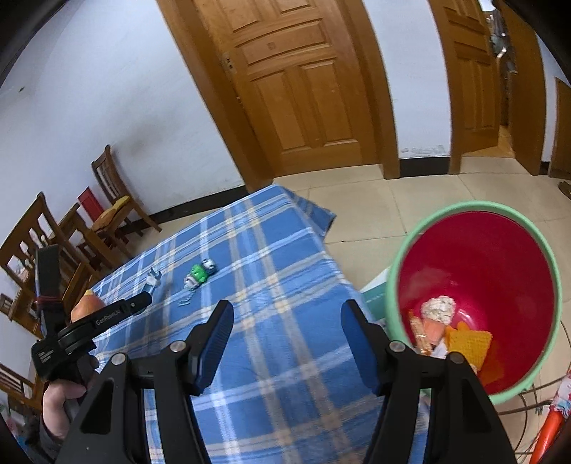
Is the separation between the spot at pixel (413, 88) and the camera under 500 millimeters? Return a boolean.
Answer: False
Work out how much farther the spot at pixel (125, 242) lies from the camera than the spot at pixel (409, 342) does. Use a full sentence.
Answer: The additional distance from the camera to the spot at pixel (125, 242), beyond the spot at pixel (409, 342), is 1707 millimeters.
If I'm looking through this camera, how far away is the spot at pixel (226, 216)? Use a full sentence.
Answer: Looking through the camera, the spot at pixel (226, 216) is about 357 millimeters away.
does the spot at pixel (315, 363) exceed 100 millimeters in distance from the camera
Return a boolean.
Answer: True
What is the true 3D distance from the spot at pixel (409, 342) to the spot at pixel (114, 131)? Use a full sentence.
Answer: The distance separating the spot at pixel (409, 342) and the spot at pixel (114, 131) is roughly 1985 millimeters.
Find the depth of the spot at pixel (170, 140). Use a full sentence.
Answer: From the look of it, the spot at pixel (170, 140) is 1196 millimeters from the camera.
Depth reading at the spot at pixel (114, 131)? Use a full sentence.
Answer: The camera is separated from the spot at pixel (114, 131) by 1118 millimeters.
